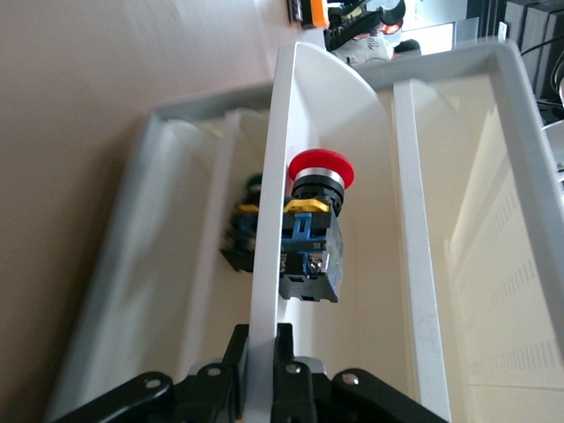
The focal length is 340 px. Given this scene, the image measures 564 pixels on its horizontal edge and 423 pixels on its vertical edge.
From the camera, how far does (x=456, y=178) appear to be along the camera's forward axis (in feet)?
0.87

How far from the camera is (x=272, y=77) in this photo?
0.67m

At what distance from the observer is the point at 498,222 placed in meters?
0.22

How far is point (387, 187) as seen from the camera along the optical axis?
0.815 feet

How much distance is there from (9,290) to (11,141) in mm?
84

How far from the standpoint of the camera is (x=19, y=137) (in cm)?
19.7

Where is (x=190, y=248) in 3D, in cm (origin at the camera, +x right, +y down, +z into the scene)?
(-7.8, 2.7, 28.5)

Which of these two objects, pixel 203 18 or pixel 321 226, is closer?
pixel 321 226

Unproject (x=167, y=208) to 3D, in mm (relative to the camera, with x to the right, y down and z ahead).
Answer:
(-94, -6, 275)

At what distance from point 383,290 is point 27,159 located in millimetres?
242

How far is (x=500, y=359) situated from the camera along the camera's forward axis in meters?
0.21

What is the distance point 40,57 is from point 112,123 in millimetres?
63

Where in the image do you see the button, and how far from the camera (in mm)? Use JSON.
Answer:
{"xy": [312, 229], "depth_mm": 170}

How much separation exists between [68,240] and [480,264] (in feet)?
0.93

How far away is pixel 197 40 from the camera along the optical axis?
0.40m

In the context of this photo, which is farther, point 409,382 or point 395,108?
point 395,108

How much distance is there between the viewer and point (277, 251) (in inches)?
6.25
